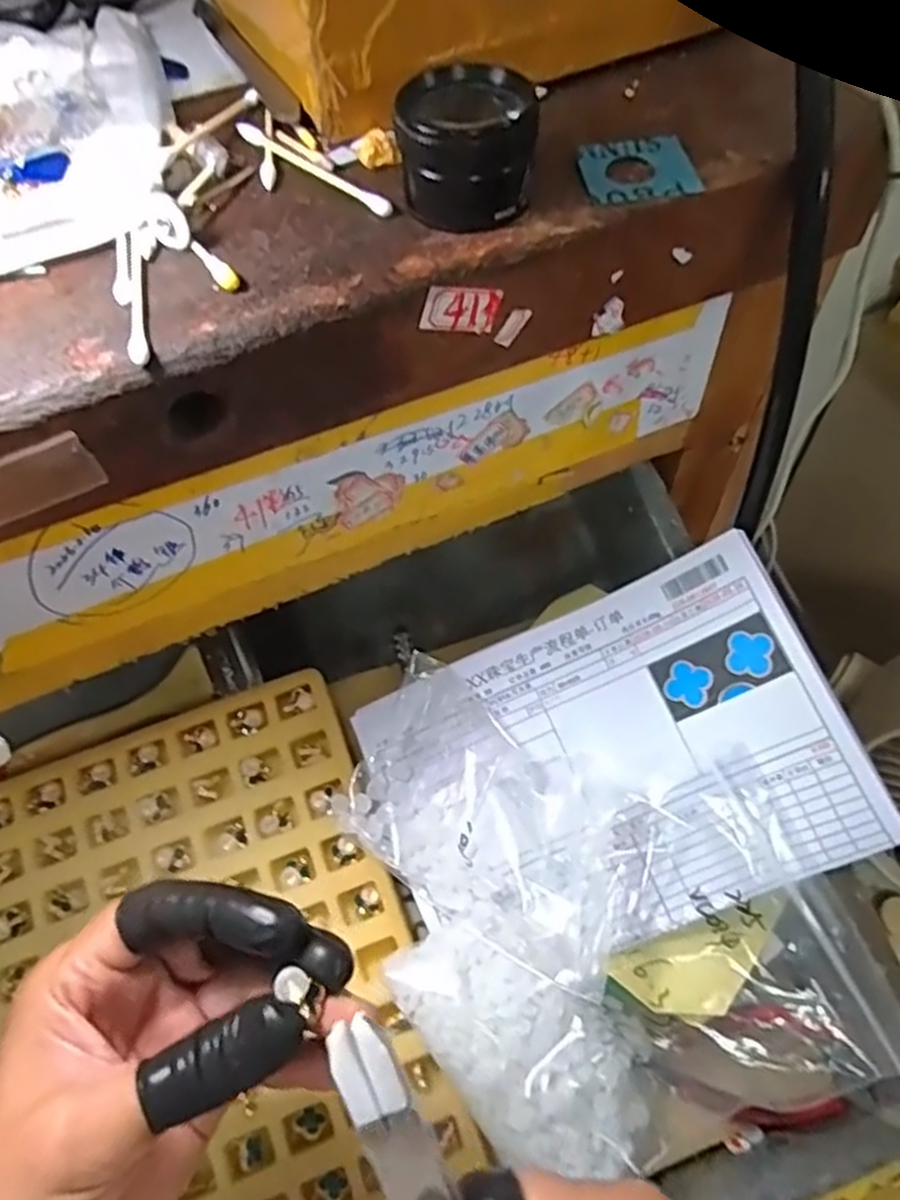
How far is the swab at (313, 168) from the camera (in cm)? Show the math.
Endpoints: (236, 128), (393, 214)
Actual span ≈ 5.8 cm
Span in pixels = sqrt((393 - 236)^2 + (214 - 128)^2) = 179 px
Focal length ≈ 760 px
Distance = focal length * actual span / span in pixels = 760 * 5.8 / 179 = 24.6 cm
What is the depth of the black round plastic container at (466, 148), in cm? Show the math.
Endpoints: (466, 62), (466, 233)
Actual span ≈ 5.0 cm
Span in pixels = 233 - 62 = 171 px
Distance = focal length * actual span / span in pixels = 760 * 5.0 / 171 = 22.2 cm
